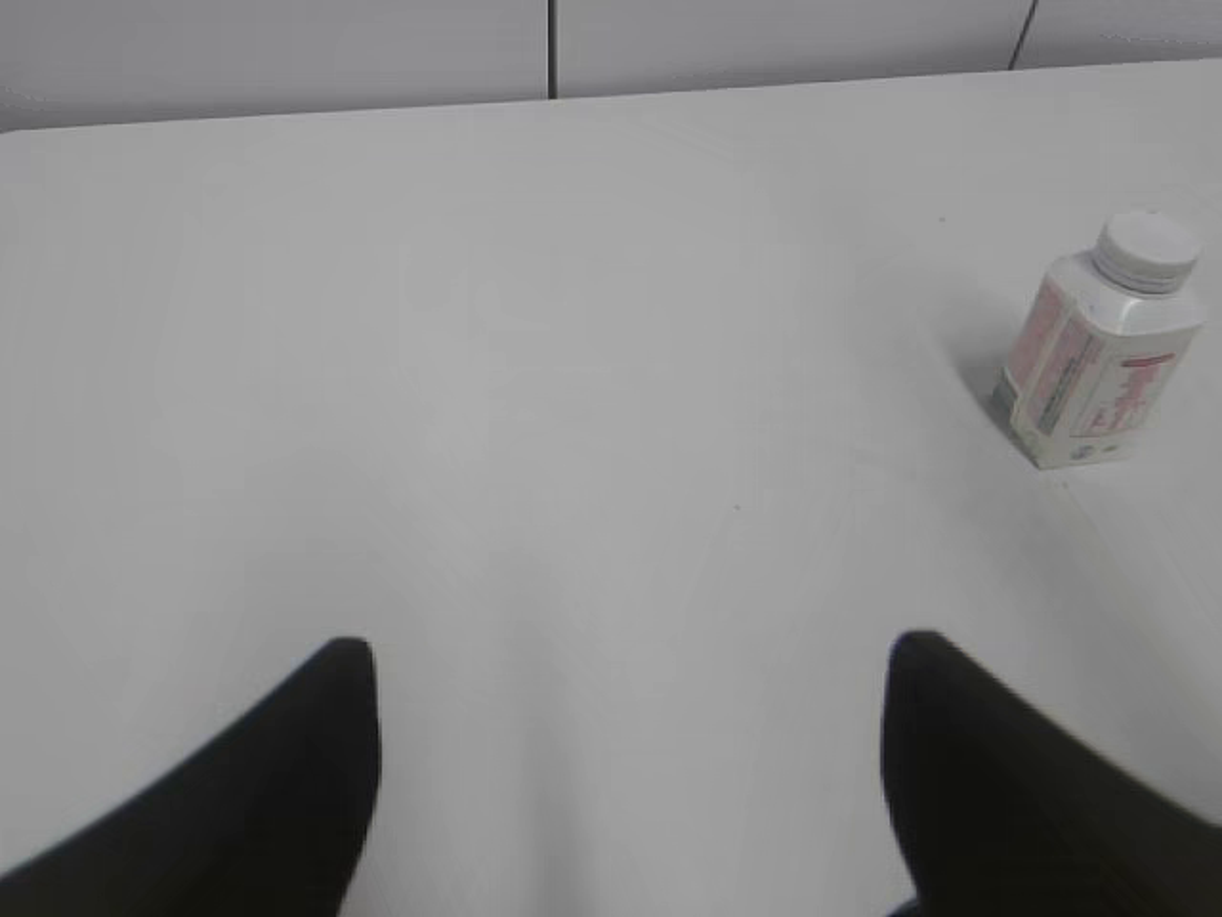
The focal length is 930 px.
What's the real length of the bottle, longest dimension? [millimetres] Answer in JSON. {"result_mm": 107}
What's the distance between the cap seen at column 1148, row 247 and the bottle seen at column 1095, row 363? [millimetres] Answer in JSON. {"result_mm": 46}
